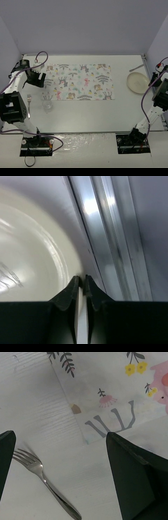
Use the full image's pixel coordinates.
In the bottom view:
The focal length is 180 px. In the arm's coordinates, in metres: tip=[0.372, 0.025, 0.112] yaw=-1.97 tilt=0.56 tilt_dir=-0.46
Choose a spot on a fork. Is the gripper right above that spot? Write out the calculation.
Fork: pixel (44, 482)
Where the gripper would land: (60, 406)
Offset right in the picture ≈ -0.027 m
Offset up in the picture ≈ -0.132 m
Picture right, in the arm's axes = (cos(yaw), sin(yaw)) = (cos(-1.97), sin(-1.97)) = (-0.389, -0.921)
Picture up, in the arm's axes = (-sin(yaw), cos(yaw)) = (0.921, -0.389)
Move = offset right × picture right + offset up × picture up = -0.027 × (-0.389, -0.921) + (-0.132) × (0.921, -0.389) = (-0.111, 0.076) m
New position = tip + move = (0.372, 0.025) + (-0.111, 0.076) = (0.261, 0.101) m
Distance to move = √((-0.111)² + 0.076²) = 0.135 m
Lined up (within 0.02 m)? 0.135 ≥ 0.02, so no
